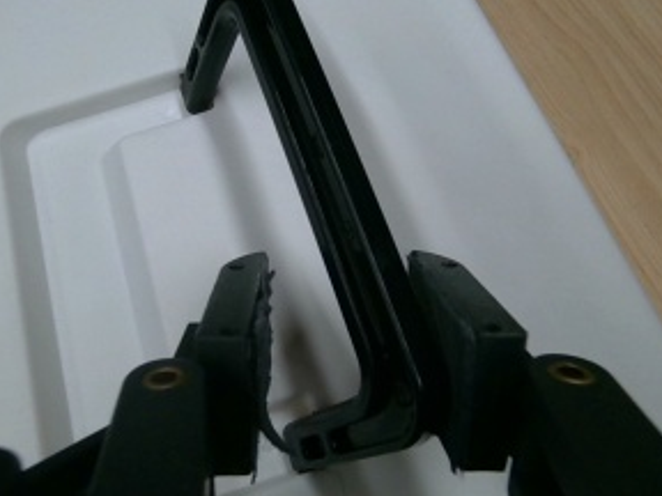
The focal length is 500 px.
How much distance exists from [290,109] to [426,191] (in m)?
0.087

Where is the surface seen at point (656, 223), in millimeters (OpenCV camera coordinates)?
(175, -13, 281)

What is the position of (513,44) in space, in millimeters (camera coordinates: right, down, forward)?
(114, -127, 322)

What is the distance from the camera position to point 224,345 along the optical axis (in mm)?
73

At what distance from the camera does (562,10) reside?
33.1cm

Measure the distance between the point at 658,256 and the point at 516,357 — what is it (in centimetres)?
25.0

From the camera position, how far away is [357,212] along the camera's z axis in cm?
8.9

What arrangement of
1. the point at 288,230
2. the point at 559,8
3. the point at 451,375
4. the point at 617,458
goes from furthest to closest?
the point at 559,8
the point at 288,230
the point at 451,375
the point at 617,458

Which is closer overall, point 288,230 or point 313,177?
point 313,177

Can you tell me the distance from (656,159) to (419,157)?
0.621 ft

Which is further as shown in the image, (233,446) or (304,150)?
(304,150)

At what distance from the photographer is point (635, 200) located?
0.938 feet

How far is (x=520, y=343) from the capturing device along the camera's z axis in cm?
7.3

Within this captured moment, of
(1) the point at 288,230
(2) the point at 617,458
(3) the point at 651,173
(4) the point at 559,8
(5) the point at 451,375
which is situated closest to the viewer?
(2) the point at 617,458

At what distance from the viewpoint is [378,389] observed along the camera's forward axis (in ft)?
0.285

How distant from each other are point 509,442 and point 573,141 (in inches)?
10.38

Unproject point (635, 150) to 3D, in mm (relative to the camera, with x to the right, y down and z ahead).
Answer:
(173, -56, 297)

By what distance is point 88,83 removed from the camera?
0.195 m

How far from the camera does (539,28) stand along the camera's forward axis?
1.069 feet

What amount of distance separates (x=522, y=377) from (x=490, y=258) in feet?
0.333

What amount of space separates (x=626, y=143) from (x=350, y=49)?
190 mm

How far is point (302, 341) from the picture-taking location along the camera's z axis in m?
0.158
